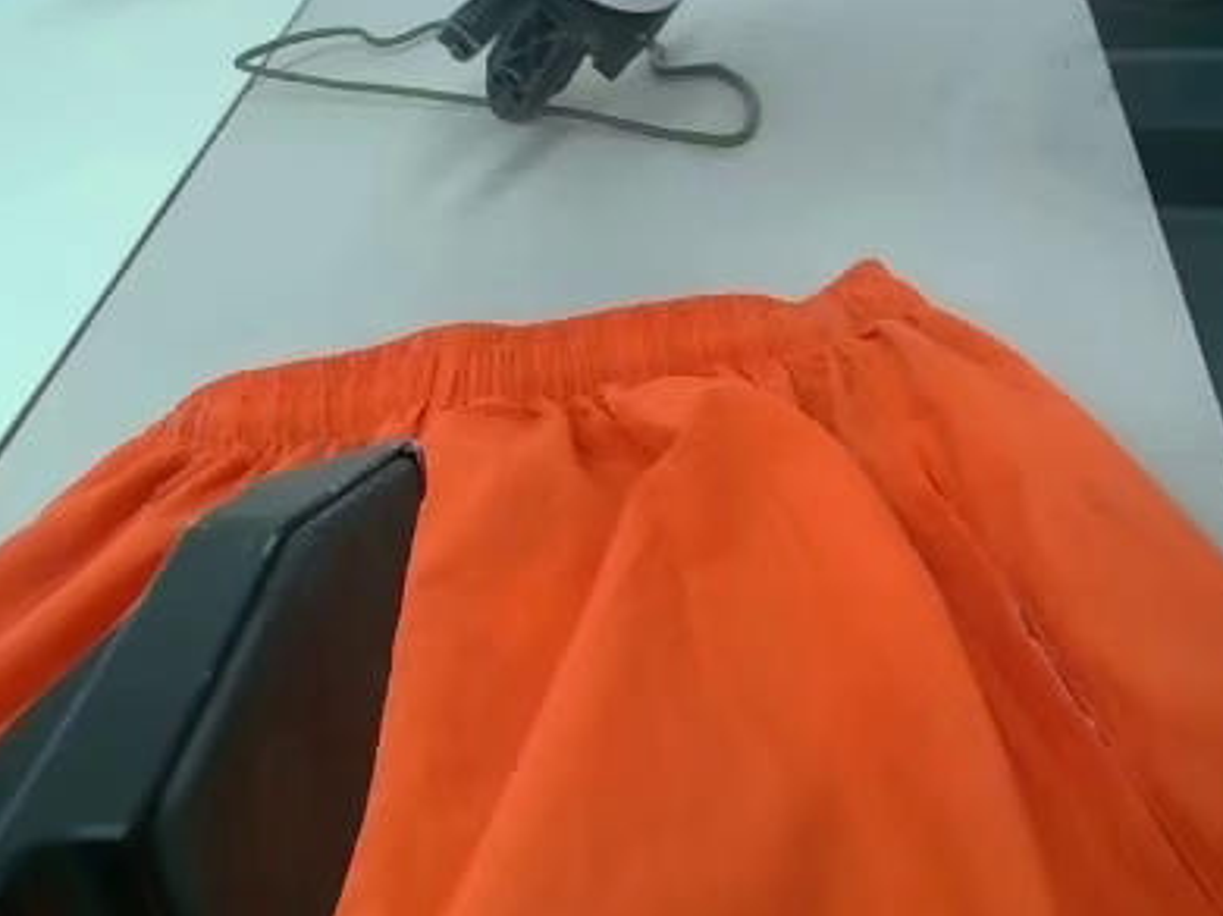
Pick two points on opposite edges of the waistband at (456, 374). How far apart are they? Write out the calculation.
True size ≈ 22.4 cm
Endpoints: (171, 432), (903, 284)
Size in the image = √((903 − 171)² + (432 − 284)²) = 747 px
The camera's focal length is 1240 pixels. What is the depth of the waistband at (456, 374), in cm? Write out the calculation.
Distance from the camera = focal length × true size ÷ size in the image = 1240 × 22.4 ÷ 747 = 37.2 cm
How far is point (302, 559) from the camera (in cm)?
7.7
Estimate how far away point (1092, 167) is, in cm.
39.0
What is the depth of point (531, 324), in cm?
37.1
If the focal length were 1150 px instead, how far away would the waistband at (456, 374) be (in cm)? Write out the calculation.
Distance from the camera = focal length × true size ÷ size in the image = 1150 × 22.4 ÷ 747 = 34.5 cm
